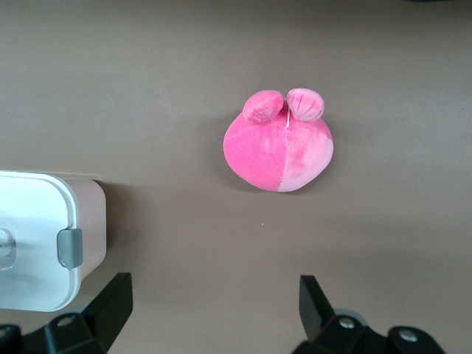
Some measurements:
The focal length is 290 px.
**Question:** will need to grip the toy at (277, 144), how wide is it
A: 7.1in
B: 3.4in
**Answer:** A

